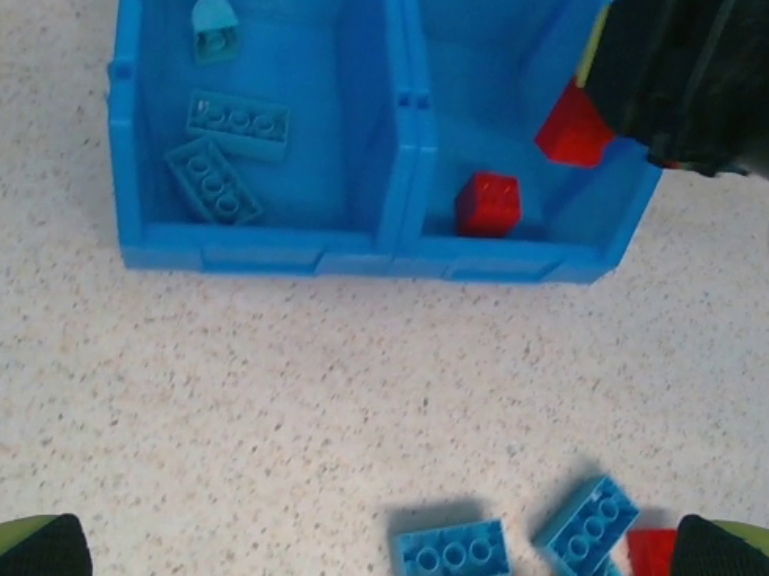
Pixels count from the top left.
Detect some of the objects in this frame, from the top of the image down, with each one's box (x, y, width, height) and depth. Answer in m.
blue toy brick: [187, 91, 103, 71]; 0.401 m
blue toy brick: [166, 137, 96, 87]; 0.384 m

